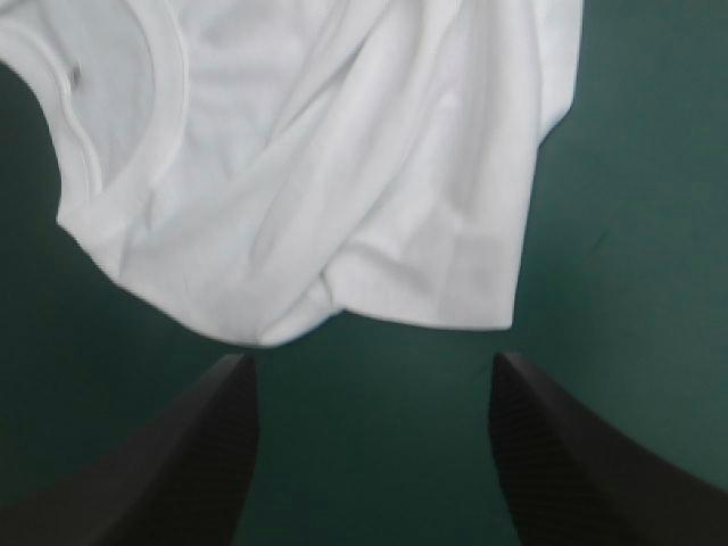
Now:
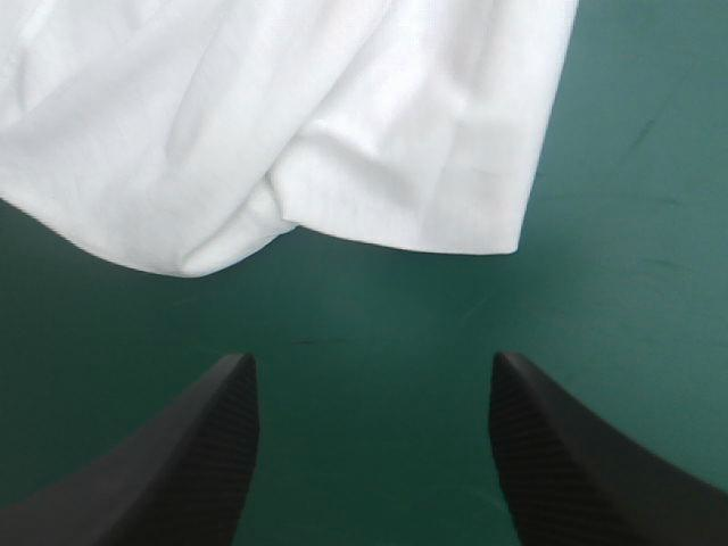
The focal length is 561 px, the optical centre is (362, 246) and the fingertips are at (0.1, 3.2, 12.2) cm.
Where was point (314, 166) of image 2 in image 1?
[355, 267]
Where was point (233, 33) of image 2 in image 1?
[298, 179]
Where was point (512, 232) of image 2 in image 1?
[506, 312]
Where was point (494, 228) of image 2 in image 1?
[491, 309]
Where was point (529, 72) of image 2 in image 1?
[505, 203]
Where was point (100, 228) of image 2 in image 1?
[202, 310]
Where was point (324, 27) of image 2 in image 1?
[361, 174]
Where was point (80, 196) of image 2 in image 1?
[187, 288]
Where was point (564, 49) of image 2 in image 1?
[530, 188]
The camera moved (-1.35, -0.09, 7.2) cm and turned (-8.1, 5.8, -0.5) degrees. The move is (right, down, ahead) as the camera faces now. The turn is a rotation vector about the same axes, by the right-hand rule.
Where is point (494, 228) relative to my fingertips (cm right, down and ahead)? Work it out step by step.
Match in image 1: (491, 309)
Lens distortion: small
With the camera's turn undone = (491, 309) rotated by (8.1, -5.8, 0.5) degrees = (432, 230)
Parallax in x = 432 - 494 = -62 px
Pixels from centre = 432 - 362 = 70 px
Depth = (focal length × move right - pixels from centre × move ahead) / parallax = (561 × (-1.35) - 70 × 7.2) / (-62) = (-757.35 - 504) / (-62) = -1261.35 / (-62) = 20.3 cm
Right of the camera = (x - centre x) × depth / focal length = (494 - 362) × 20.3 / 561 = 4.8 cm
Down from the camera = (y - centre y) × depth / focal length = (228 - 246) × 20.3 / 561 = -0.7 cm
From the fingertips = (right, down, depth) - fingertips = (4.8, -0.7, 20.3) - (0.1, 3.2, 12.2) = (4.7, -3.9, 8.1) cm
Would closing now pinch that exact spot? no
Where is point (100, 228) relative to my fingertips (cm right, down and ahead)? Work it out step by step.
Match in image 1: (202, 310)
Lens distortion: small
With the camera's turn undone = (202, 310) rotated by (8.1, -5.8, 0.5) degrees = (139, 229)
Parallax in x = 139 - 100 = 39 px
Pixels from centre = 139 - 362 = -223 px
Depth = (focal length × move right - pixels from centre × move ahead) / parallax = (561 × (-1.35) - (-223) × 7.2) / 39 = (-757.35 - (-1605.6)) / 39 = 848.25 / 39 = 21.8 cm
Right of the camera = (x - centre x) × depth / focal length = (100 - 362) × 21.8 / 561 = -10.2 cm
Down from the camera = (y - centre y) × depth / focal length = (228 - 246) × 21.8 / 561 = -0.7 cm
From the fingertips = (right, down, depth) - fingertips = (-10.2, -0.7, 21.8) - (0.1, 3.2, 12.2) = (-10.3, -3.9, 9.6) cm
Would closing now pinch that exact spot? no
